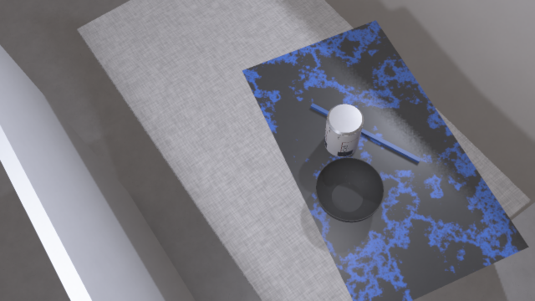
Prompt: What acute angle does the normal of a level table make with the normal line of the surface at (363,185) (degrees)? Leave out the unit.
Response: 36

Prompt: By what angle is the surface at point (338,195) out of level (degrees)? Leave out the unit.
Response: 0

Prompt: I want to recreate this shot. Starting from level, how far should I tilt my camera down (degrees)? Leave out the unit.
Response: 64

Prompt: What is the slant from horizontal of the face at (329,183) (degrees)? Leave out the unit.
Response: 40

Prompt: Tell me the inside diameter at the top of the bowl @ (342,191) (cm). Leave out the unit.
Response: 13.3

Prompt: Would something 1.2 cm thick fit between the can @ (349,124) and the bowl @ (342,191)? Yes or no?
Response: yes

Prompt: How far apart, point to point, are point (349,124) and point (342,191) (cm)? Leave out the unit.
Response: 14.8

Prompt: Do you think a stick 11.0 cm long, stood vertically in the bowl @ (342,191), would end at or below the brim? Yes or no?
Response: no

